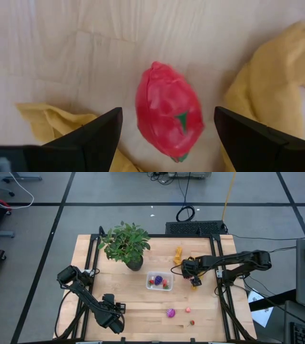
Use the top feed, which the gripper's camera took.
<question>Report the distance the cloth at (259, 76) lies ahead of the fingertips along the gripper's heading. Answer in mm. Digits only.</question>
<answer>14</answer>
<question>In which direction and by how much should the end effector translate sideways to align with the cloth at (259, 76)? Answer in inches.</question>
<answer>2.8 to the right</answer>
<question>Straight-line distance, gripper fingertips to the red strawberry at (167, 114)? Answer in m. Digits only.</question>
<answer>0.016</answer>
